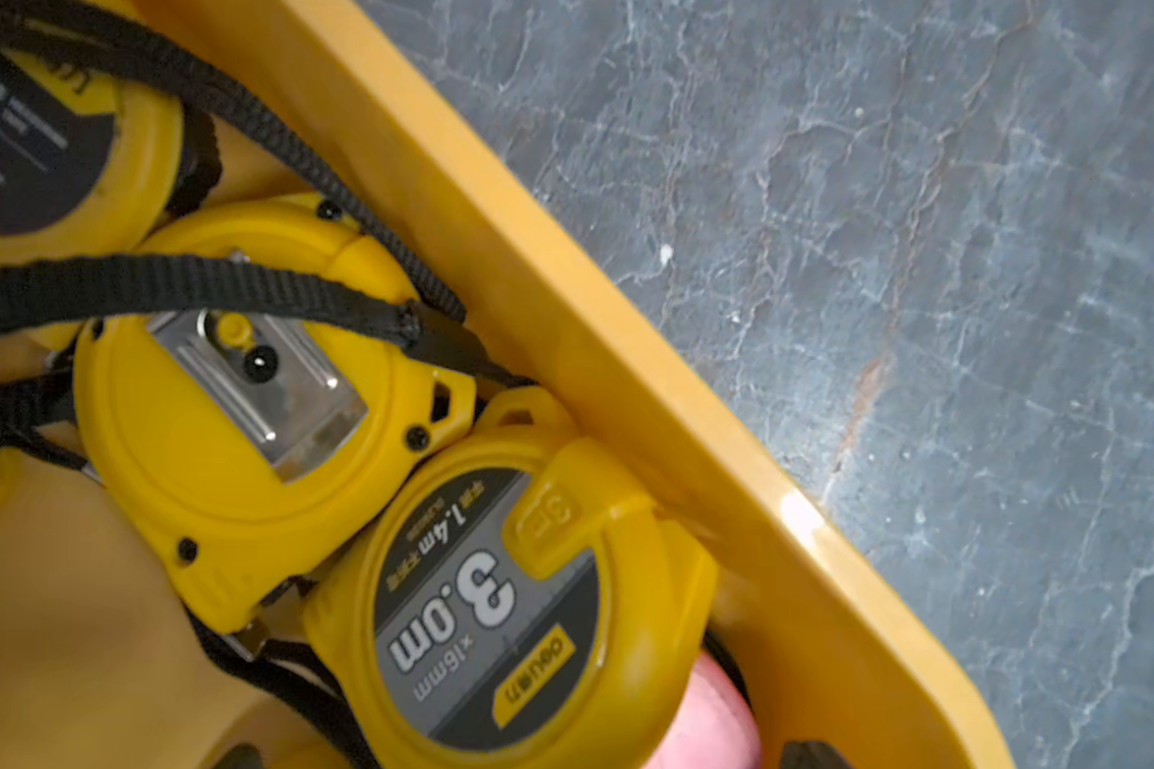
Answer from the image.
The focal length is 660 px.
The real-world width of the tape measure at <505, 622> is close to 5.8 centimetres.
